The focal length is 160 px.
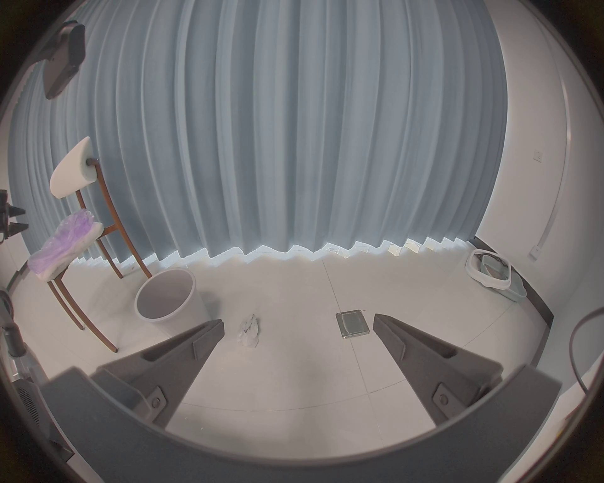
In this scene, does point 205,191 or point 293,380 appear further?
point 205,191

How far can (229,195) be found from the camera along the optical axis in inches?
29.67

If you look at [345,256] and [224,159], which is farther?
[345,256]

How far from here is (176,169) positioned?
2.072 feet

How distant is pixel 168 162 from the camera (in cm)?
58.7

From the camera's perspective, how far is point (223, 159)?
66.0 centimetres

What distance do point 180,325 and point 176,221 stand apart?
0.588 meters

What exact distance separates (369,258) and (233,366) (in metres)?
0.884

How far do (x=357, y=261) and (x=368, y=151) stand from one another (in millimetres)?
599

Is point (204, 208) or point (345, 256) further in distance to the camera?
point (345, 256)

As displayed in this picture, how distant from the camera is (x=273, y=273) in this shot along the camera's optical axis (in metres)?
0.837

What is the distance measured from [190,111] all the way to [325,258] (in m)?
0.995

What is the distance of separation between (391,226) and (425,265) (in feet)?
1.173

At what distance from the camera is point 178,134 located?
558 mm

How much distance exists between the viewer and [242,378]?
41.7 cm

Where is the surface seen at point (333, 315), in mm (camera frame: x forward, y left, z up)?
(640, -135, -304)

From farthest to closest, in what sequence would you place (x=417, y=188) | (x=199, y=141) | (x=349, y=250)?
(x=349, y=250), (x=417, y=188), (x=199, y=141)

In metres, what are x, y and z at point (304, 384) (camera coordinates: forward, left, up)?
(0.415, -0.009, -0.448)

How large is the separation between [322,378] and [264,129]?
37.99 inches

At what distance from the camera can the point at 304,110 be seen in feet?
1.856

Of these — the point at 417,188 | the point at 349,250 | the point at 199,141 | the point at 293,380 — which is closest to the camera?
the point at 293,380

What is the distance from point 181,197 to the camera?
27.70 inches

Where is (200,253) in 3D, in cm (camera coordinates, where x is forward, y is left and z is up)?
(93.1, 63.7, -7.2)
